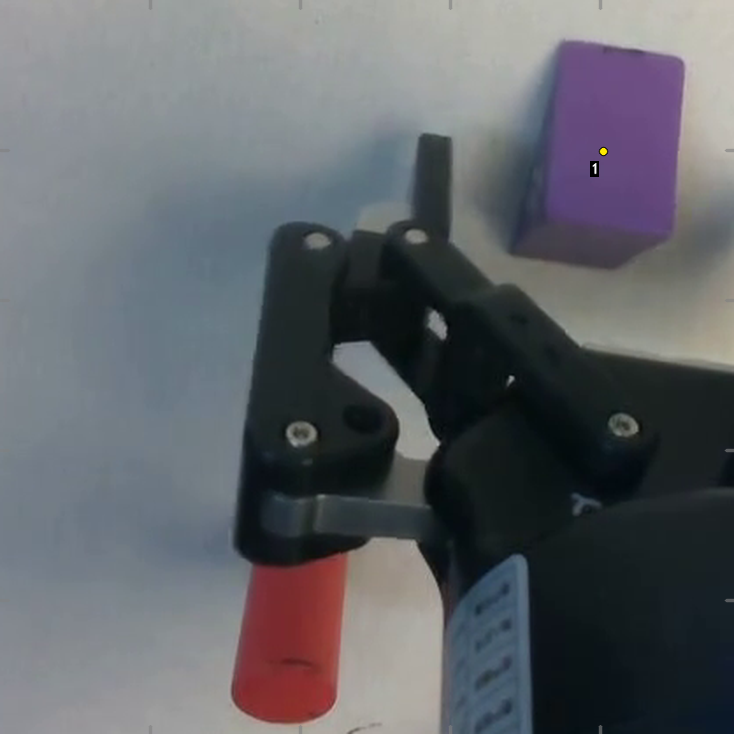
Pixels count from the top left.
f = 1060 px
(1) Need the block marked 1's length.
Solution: ~53 mm
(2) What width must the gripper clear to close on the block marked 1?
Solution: ~30 mm
